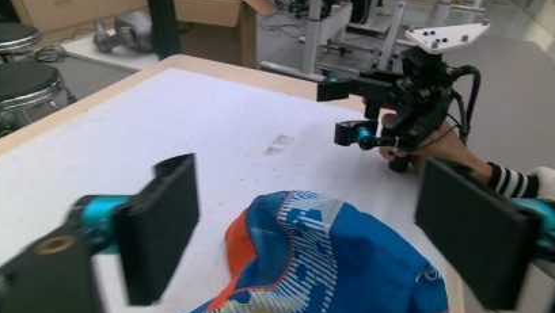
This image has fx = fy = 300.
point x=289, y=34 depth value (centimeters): 291.3
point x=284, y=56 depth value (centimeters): 244.5
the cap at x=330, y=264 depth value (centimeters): 20.4
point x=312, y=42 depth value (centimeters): 195.9
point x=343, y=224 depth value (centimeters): 19.8
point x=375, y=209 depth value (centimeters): 32.2
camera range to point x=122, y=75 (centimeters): 201.9
